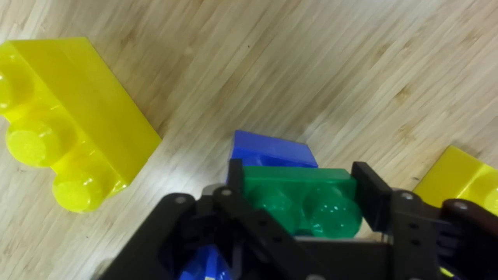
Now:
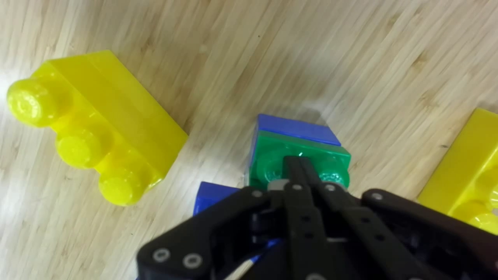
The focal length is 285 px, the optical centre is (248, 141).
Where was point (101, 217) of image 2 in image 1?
[54, 216]
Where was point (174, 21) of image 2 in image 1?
[160, 18]
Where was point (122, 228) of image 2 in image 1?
[76, 230]
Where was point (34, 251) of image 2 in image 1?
out of view
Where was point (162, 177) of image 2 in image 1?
[127, 184]
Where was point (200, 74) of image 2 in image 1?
[182, 77]
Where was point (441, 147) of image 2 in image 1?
[413, 179]
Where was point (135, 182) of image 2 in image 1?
[95, 188]
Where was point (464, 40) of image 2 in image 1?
[446, 79]
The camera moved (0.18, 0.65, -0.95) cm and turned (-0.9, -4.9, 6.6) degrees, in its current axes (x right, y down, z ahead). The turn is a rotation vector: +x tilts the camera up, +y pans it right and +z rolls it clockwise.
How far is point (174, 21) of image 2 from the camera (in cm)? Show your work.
Same point in image 1: (160, 18)
Lens distortion: small
Corrected for the turn = (160, 18) rotated by (0.9, 4.9, -6.6) degrees = (172, 25)
Disparity in y = 25 − 21 = 4 px, too small to triangulate
Depth ≈ 21.4 cm
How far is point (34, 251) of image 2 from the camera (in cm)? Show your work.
Same point in image 1: out of view, so can't triangulate
Depth ≈ 31.0 cm
